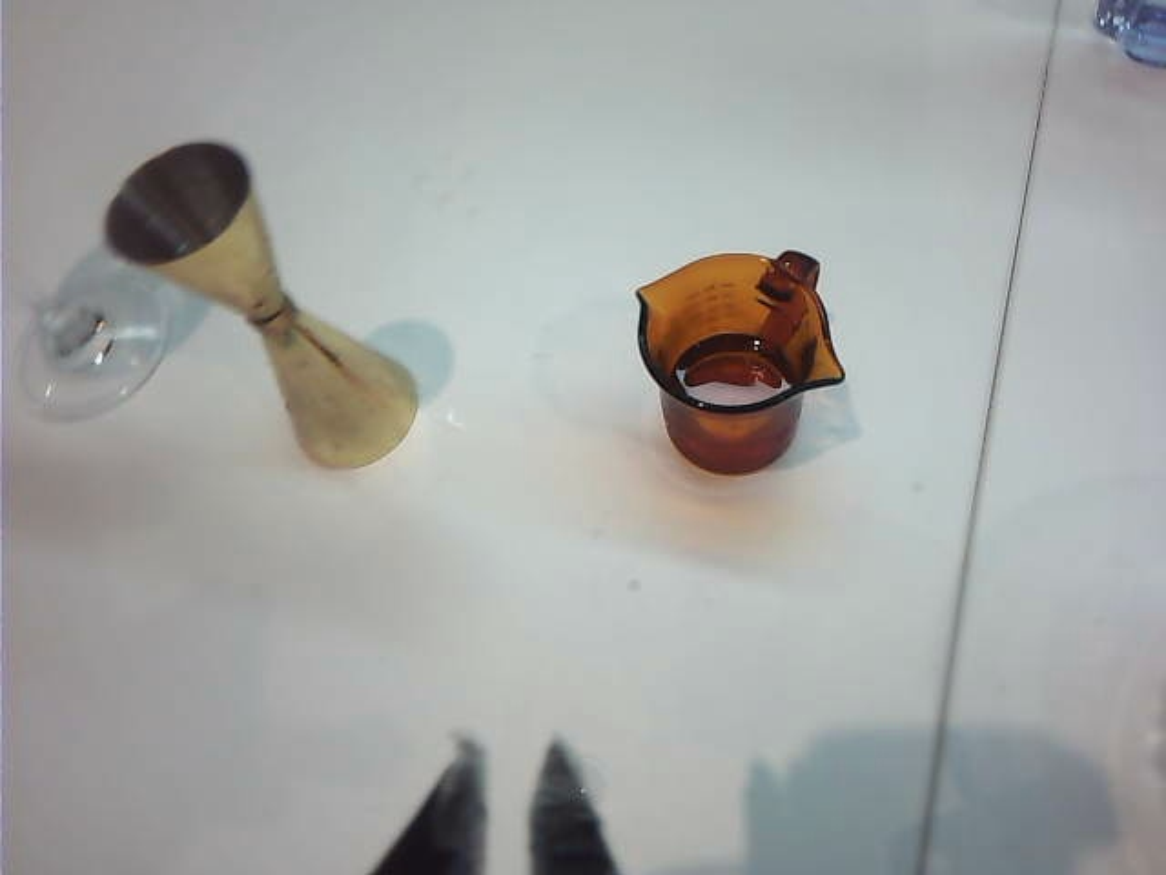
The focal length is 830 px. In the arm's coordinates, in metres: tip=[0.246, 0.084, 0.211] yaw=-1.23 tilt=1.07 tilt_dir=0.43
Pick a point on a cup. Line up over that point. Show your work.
Cup: pixel (731, 363)
Going straight down, the gripper lands at: (657, 850)
Gap right in the picture ~ 0.032 m
Gap up in the picture ~ 0.162 m
Picture right, in the arm's axes = (cos(yaw), sin(yaw)) = (cos(-1.23), sin(-1.23)) = (0.334, -0.942)
Picture up, in the arm's axes = (-sin(yaw), cos(yaw)) = (0.942, 0.334)
Move = gap right * picture right + gap up * picture up = 0.032 * (0.334, -0.942) + 0.162 * (0.942, 0.334) = (0.163, 0.024) m
Target = tip + move = (0.246, 0.084) + (0.163, 0.024) = (0.409, 0.108) m
Length of the move = sqrt(0.163**2 + 0.024**2) = 0.165 m
Lined up before moving (within 0.02 m)? 0.165 >= 0.02, so no
